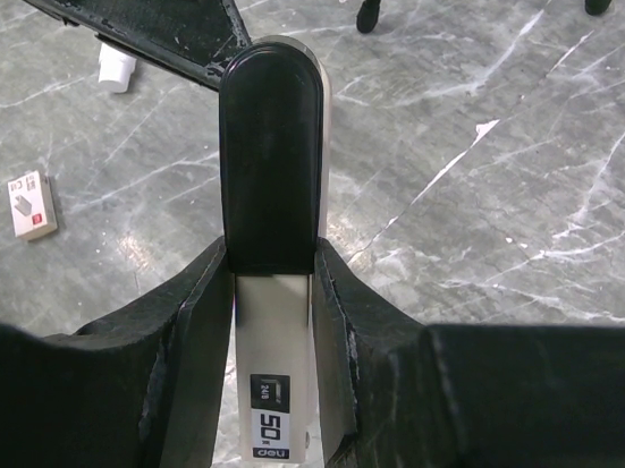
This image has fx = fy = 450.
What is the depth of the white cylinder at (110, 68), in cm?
38.0
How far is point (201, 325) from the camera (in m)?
0.089
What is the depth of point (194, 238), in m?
0.365
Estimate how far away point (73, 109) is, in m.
0.423
